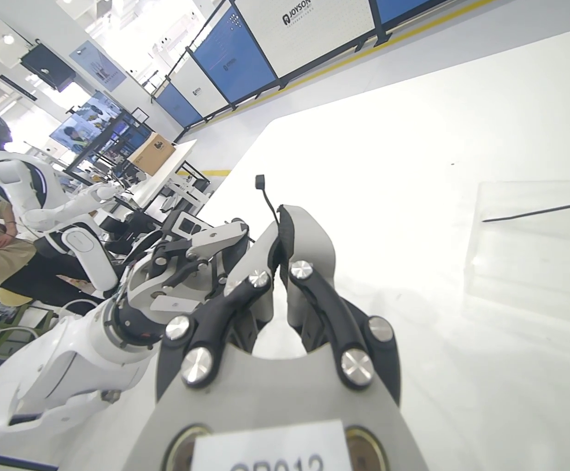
Does the camera see the surface at (x=248, y=12) at a greater distance than the surface at (x=284, y=211)? True or false? true
Find the distance between the surface at (x=314, y=361) and the camera. 2.5 in
distance the surface at (x=402, y=44) and the surface at (x=314, y=361) 97.7 in
